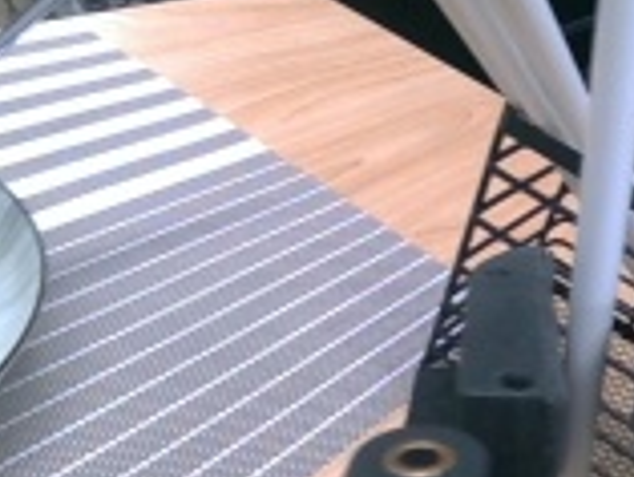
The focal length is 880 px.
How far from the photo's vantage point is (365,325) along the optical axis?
1.149ft

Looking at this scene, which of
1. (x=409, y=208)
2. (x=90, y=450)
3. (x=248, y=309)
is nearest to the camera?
(x=90, y=450)

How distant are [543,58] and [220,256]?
19.3 cm

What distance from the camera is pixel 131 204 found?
38.9 centimetres

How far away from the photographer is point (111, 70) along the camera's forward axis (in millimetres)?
476

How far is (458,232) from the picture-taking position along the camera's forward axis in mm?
411

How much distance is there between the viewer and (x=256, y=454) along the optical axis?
0.292m

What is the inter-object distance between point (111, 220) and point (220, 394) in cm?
10.3

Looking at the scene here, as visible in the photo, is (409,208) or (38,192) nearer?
(38,192)

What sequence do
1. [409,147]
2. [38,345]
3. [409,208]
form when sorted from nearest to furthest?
[38,345]
[409,208]
[409,147]

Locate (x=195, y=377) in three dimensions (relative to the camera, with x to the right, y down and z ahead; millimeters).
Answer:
(-40, 48, 316)

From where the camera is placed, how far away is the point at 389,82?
20.49 inches

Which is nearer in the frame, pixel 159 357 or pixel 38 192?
pixel 159 357

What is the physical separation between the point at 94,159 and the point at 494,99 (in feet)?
0.778

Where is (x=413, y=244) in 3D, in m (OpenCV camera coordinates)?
(0.045, 0.003, 0.397)

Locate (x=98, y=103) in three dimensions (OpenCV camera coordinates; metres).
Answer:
(-0.099, -0.064, 0.448)

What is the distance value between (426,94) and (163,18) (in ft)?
0.510

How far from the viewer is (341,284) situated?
0.368 metres

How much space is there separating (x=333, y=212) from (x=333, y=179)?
0.026m

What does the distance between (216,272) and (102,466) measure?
3.98 inches

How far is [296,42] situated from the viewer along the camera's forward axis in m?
0.541

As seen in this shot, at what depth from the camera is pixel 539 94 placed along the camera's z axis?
0.216 meters

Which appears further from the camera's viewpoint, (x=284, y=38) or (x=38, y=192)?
(x=284, y=38)
